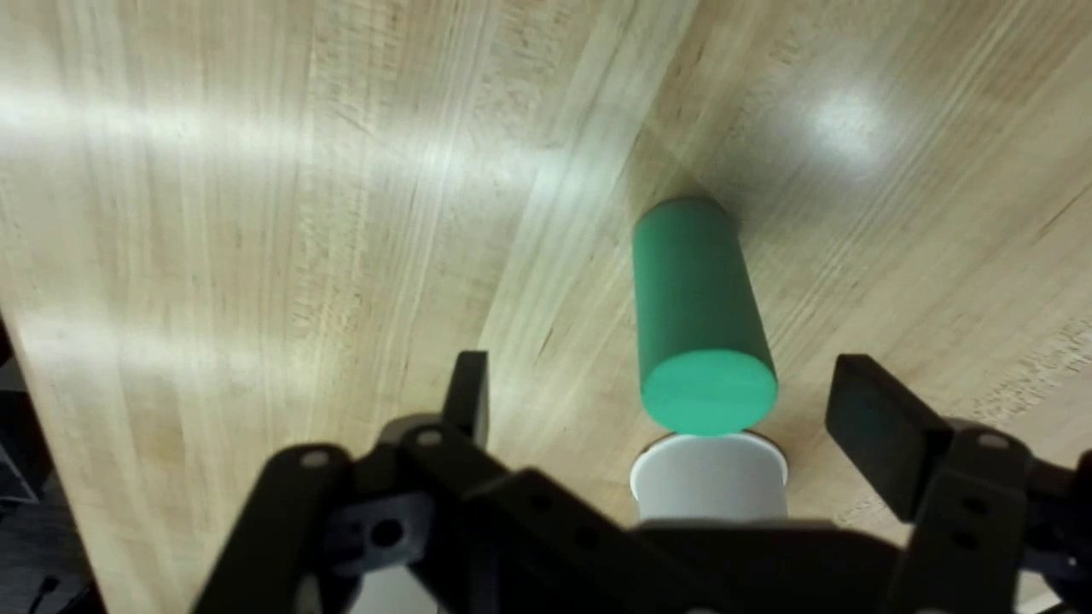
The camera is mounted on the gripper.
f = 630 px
### Am I right that the green cylinder @ [703, 350] is wider than 2 centimeters? Write 1 for yes and 0 for no.
1

### What's the distance from my viewpoint to the green cylinder @ [703, 350]? Use a full sentence.
The green cylinder @ [703, 350] has a depth from the camera of 16.2 centimeters.

